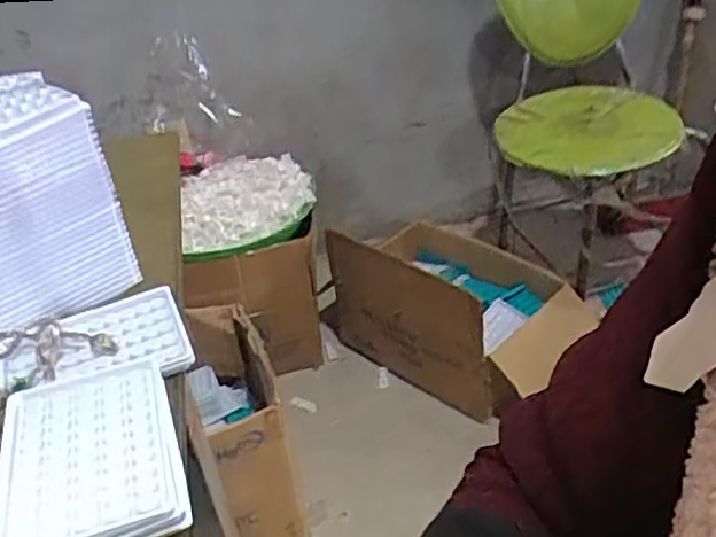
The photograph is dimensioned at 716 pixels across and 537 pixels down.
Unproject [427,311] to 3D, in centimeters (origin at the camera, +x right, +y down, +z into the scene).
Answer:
(13.5, 8.4, 142.9)

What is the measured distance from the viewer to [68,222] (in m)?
0.549

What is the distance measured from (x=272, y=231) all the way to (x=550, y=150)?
0.534 metres

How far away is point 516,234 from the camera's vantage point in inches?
63.36

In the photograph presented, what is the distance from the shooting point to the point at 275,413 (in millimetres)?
1039

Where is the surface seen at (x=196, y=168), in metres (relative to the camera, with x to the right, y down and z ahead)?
(-0.336, -0.209, 1.525)

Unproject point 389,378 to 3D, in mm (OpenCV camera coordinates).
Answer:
(64, 221, 1476)

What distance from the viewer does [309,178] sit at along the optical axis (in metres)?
1.514

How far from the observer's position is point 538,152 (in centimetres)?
132.2

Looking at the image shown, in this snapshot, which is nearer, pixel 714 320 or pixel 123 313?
pixel 714 320

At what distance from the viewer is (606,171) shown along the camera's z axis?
1285mm

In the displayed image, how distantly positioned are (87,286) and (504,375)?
2.756 feet

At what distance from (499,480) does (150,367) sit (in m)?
0.247

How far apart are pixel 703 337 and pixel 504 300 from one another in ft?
3.892

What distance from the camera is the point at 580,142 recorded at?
133.6 centimetres

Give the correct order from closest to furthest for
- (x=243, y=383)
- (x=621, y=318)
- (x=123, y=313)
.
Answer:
1. (x=621, y=318)
2. (x=123, y=313)
3. (x=243, y=383)

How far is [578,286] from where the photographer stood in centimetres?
140.2

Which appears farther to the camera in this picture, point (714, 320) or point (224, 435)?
point (224, 435)

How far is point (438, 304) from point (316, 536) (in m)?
0.492

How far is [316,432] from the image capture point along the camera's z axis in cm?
138.5

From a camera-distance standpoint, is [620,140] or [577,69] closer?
[620,140]

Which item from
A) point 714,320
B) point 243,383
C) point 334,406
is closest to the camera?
point 714,320

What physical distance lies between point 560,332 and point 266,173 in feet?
2.157
